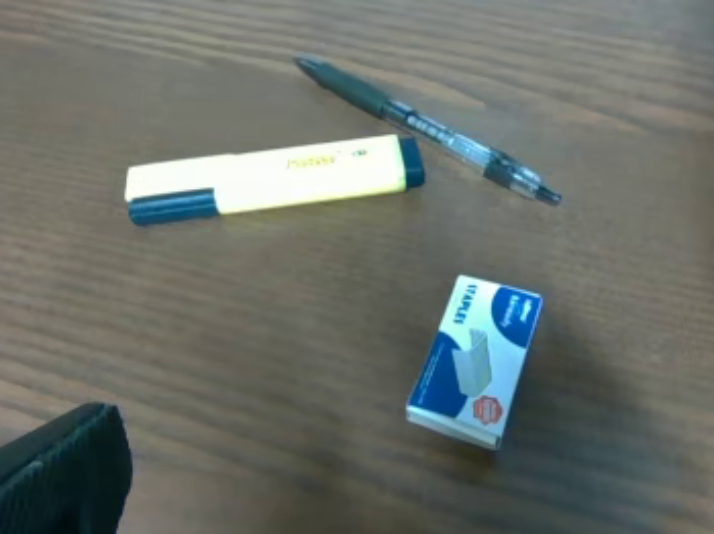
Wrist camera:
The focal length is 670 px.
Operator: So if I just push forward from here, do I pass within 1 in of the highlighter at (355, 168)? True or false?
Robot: False.
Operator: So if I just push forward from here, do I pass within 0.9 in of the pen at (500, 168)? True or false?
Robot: False.
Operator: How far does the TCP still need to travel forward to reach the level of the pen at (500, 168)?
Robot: 187 mm.
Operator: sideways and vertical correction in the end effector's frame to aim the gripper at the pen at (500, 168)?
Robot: Right 31 mm / down 35 mm.
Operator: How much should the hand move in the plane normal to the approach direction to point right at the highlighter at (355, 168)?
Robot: Left 28 mm / down 31 mm.
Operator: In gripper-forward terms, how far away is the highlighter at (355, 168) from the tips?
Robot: 176 mm.
